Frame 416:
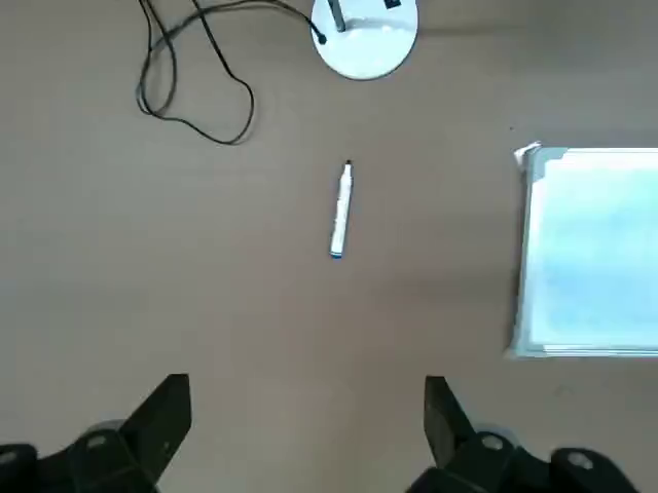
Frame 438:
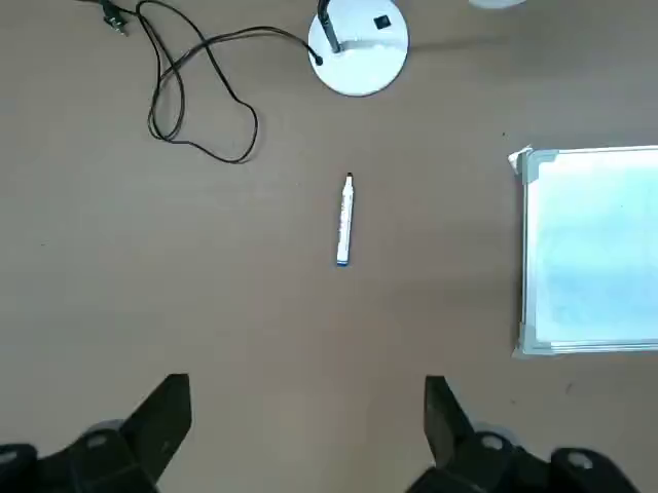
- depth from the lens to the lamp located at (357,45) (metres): 0.547
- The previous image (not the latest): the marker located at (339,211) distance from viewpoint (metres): 0.557
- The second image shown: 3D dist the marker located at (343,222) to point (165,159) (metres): 0.283
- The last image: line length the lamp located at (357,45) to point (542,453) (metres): 0.668
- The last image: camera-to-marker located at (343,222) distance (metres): 0.581
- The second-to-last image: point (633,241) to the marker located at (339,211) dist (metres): 0.409
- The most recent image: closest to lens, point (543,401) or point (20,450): point (20,450)
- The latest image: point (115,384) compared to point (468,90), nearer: point (468,90)
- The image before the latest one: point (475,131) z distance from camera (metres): 0.539
